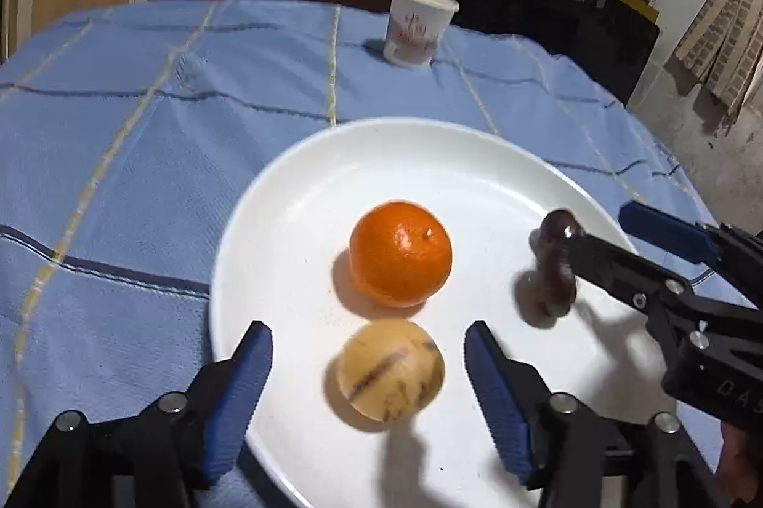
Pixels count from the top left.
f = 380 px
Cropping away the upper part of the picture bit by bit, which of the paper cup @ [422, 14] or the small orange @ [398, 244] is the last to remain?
The small orange.
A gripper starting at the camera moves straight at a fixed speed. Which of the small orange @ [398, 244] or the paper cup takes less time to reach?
The small orange.
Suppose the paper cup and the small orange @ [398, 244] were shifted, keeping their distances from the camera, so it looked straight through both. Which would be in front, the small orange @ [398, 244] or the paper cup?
The small orange.
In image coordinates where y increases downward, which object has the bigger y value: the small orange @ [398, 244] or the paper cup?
The small orange.
